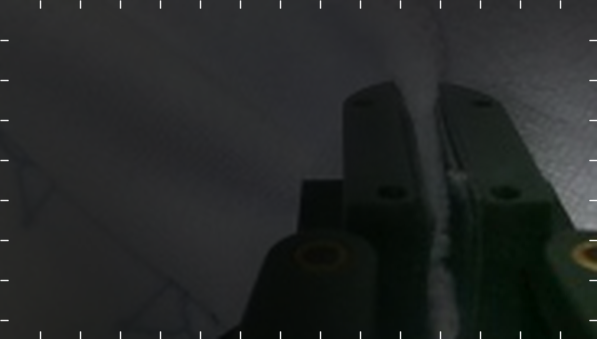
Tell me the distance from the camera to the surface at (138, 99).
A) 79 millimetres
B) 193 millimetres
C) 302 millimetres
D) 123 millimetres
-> D
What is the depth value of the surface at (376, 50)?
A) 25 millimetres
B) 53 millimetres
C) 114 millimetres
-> C
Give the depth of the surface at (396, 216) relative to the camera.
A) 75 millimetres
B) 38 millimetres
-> A
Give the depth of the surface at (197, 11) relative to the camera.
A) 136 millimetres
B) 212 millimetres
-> A
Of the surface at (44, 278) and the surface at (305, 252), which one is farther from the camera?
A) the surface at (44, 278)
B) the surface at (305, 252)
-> A
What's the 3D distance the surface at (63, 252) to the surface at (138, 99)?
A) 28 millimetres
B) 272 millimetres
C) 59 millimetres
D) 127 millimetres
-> A
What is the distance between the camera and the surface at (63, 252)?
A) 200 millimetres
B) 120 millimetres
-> B
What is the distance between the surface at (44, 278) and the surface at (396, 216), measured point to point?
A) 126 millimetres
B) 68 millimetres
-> B
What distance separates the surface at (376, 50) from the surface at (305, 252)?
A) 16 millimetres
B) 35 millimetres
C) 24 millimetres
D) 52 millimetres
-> D
